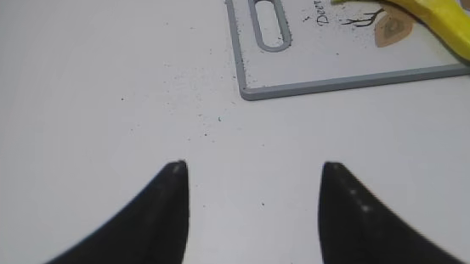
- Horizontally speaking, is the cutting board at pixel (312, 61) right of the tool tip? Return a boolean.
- True
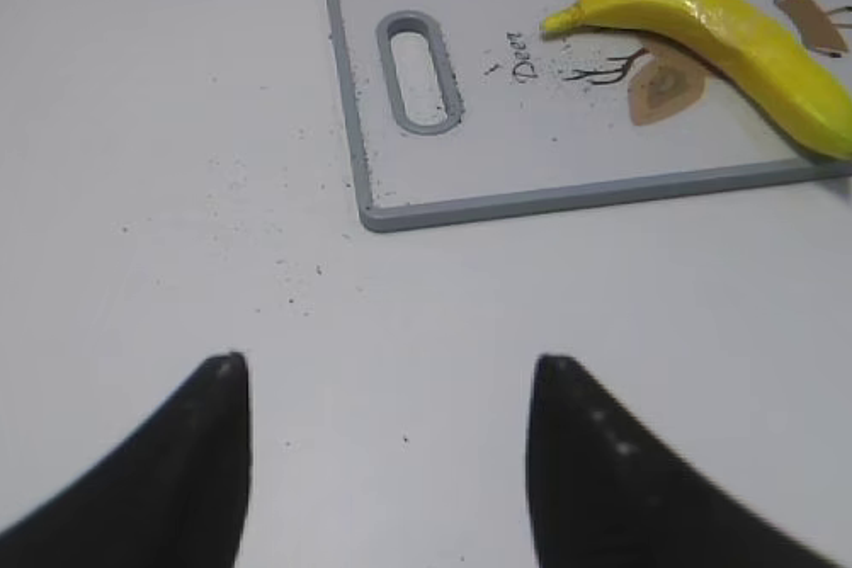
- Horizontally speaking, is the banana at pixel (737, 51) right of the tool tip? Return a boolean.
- True
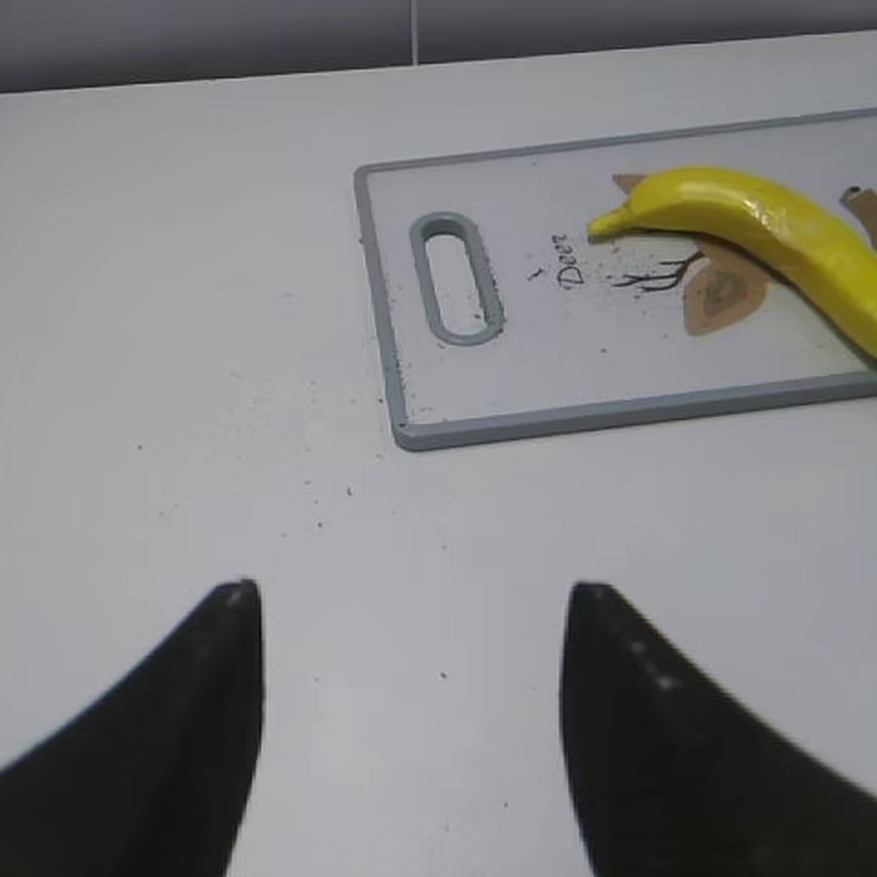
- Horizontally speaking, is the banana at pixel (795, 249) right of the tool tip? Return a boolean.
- True
